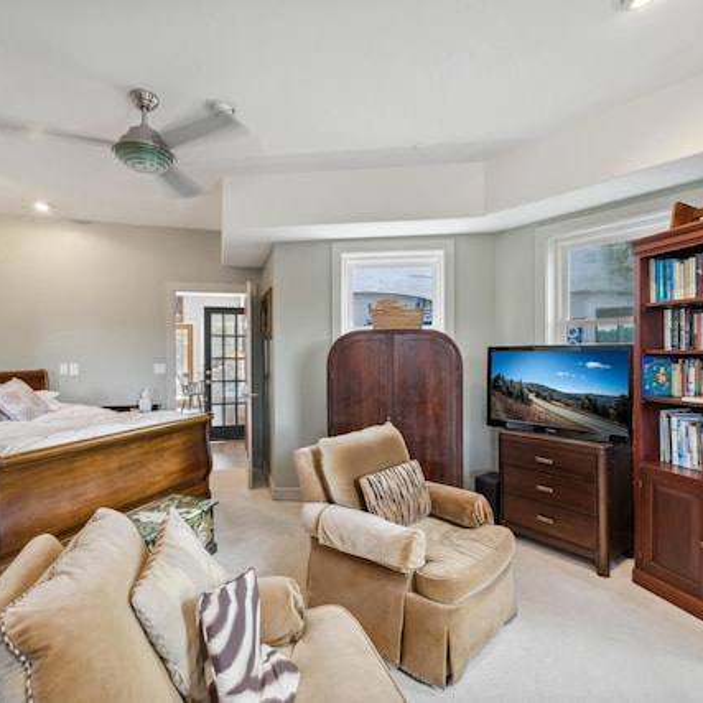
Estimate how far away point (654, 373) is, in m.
2.504
